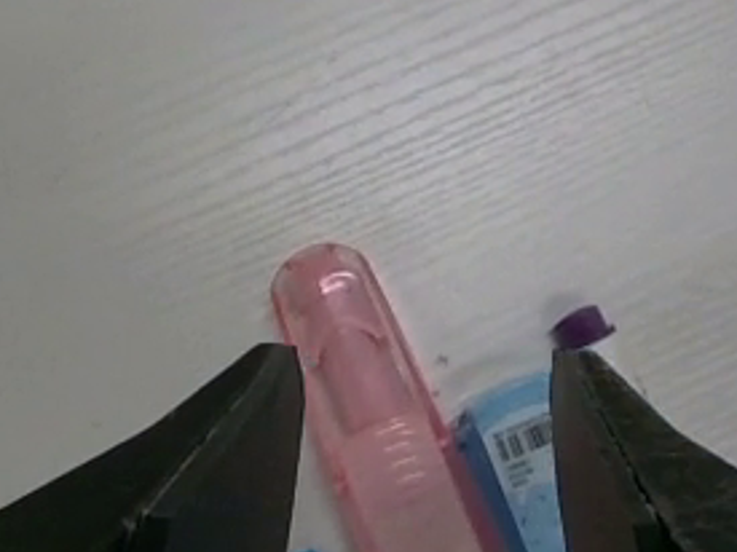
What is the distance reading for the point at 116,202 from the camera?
0.214 m

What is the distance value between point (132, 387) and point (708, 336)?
0.117 meters

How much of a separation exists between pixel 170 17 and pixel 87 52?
1.8 cm

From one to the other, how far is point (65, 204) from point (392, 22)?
0.076m

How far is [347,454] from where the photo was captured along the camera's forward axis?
0.668 feet

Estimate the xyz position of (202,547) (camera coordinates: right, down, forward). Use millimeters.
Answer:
(-15, 24, 96)

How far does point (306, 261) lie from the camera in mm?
210

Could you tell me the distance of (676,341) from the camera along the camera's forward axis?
0.214 meters

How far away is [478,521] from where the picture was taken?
200 millimetres

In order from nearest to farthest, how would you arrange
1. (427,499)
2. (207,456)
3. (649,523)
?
(649,523) → (207,456) → (427,499)

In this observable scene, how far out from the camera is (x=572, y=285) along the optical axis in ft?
0.703

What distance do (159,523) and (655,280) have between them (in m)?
0.151

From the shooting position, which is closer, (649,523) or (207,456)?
(649,523)

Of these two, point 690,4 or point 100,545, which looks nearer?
point 100,545

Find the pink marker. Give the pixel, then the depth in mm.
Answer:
[395,494], 202 mm

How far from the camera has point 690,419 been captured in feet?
0.696

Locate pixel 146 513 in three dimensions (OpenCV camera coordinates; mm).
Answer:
(-18, 20, 89)

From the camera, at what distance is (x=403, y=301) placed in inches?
8.39
